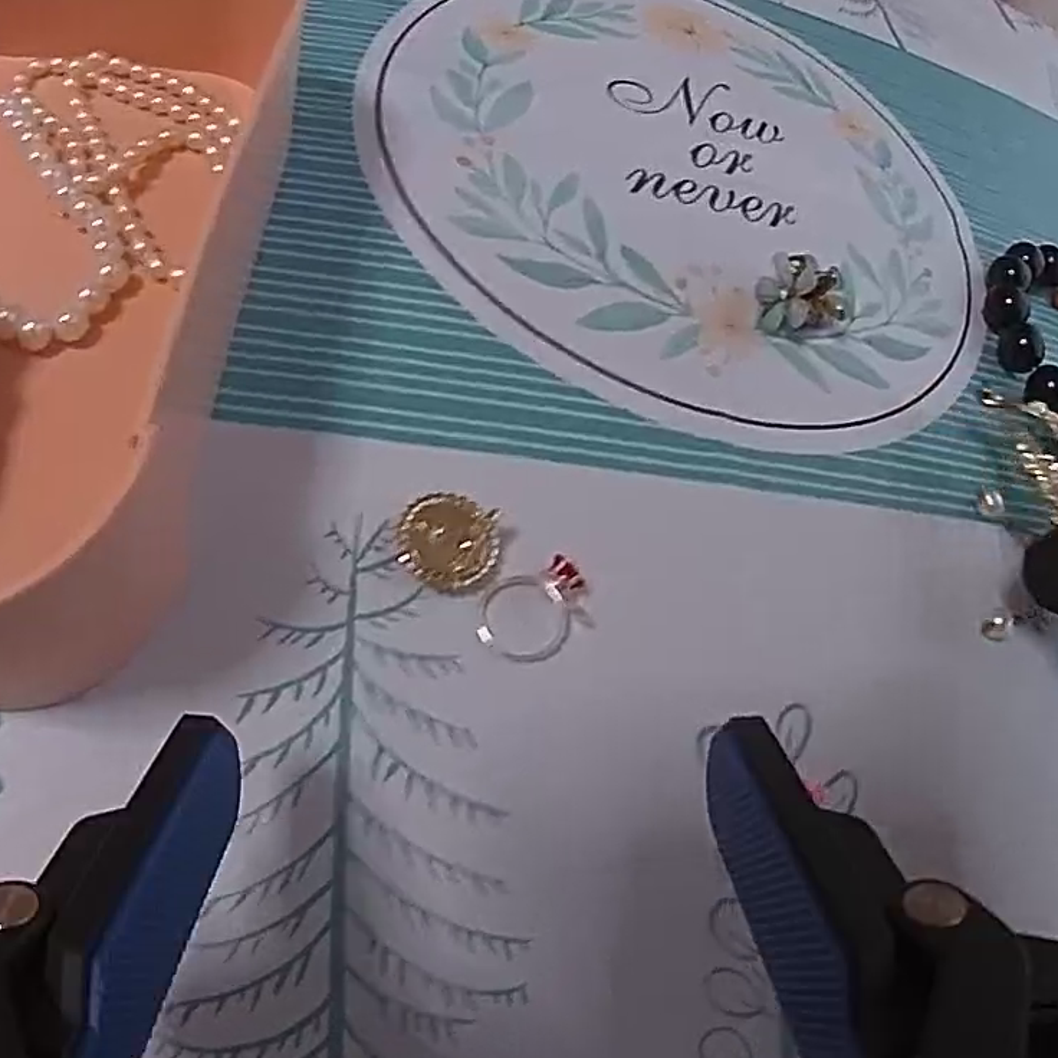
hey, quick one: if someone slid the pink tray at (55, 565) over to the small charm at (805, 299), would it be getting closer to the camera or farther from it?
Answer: farther
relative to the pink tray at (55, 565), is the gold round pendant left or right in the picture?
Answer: right
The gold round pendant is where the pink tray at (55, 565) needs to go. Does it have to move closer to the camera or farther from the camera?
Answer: farther
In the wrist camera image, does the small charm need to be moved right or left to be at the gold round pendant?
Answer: left
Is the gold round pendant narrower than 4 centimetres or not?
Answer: yes
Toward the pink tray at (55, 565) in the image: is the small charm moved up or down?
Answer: down
